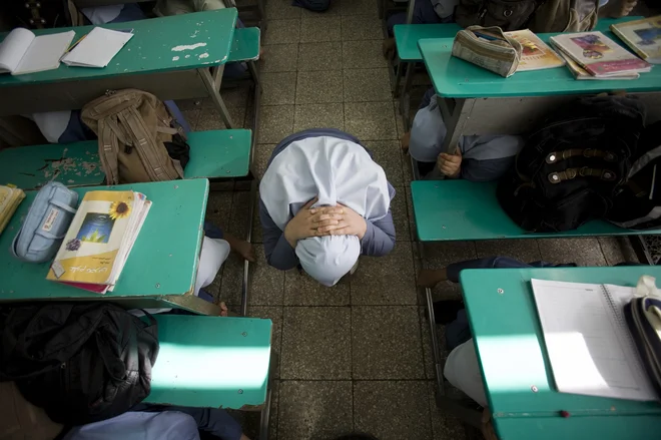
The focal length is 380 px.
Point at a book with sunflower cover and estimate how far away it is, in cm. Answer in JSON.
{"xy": [99, 240], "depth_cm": 94.4}
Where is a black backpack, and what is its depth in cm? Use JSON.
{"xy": [573, 164], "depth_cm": 110.3}
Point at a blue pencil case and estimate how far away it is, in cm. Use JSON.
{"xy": [45, 224], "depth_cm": 94.9}
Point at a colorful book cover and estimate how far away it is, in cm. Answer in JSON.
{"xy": [599, 54], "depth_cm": 106.3}
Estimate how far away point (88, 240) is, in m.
0.946
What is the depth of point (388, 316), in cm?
145.9
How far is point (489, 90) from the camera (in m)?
1.011
